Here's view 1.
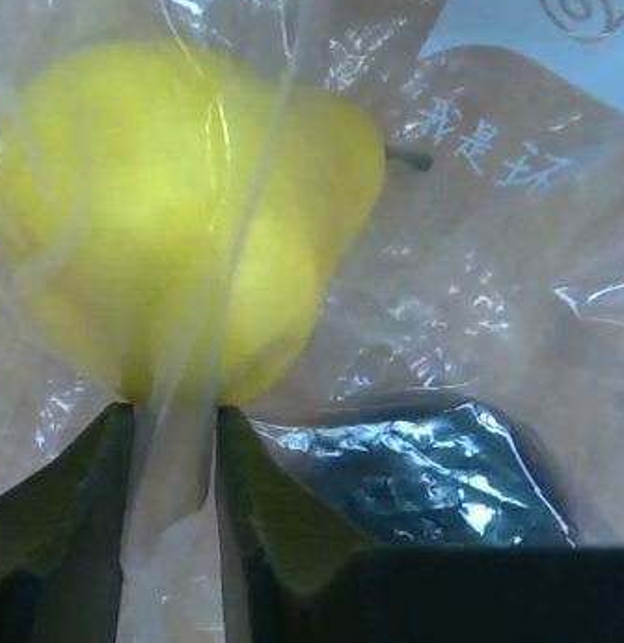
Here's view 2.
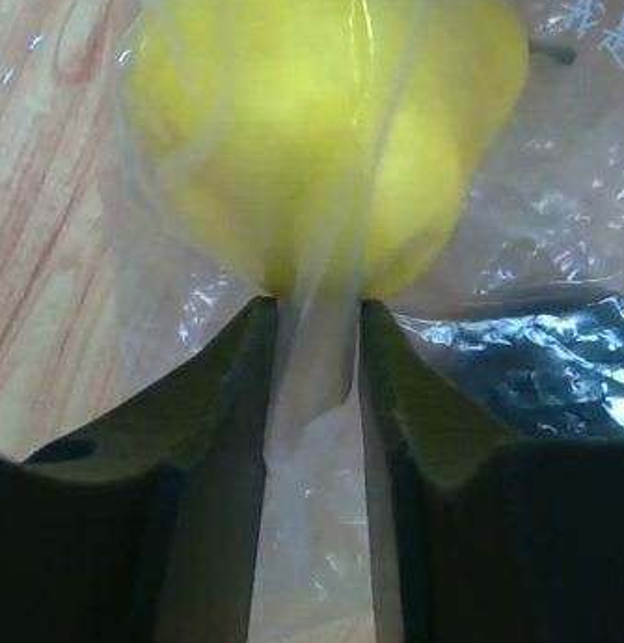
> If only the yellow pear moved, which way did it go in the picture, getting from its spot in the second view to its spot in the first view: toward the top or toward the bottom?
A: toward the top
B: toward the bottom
B
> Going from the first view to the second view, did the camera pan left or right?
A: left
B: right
A
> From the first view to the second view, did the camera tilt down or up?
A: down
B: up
A
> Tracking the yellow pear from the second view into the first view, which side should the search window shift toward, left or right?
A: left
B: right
A
